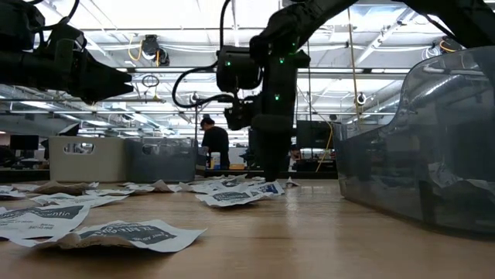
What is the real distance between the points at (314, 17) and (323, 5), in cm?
2.9
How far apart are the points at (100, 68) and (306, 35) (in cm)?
35.1
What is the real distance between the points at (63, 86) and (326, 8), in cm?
44.6
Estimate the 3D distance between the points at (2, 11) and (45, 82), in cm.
11.7
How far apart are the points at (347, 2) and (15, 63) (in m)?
0.539
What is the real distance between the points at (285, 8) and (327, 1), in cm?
7.1
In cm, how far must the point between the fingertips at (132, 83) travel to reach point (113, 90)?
5.0
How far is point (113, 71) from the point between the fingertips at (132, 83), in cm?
5.0
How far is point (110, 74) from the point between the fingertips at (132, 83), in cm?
5.3
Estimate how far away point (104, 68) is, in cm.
41.3
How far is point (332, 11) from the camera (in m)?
0.427
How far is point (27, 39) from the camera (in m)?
0.409
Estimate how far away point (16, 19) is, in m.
0.394
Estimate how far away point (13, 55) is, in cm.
38.6
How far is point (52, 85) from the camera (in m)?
0.413
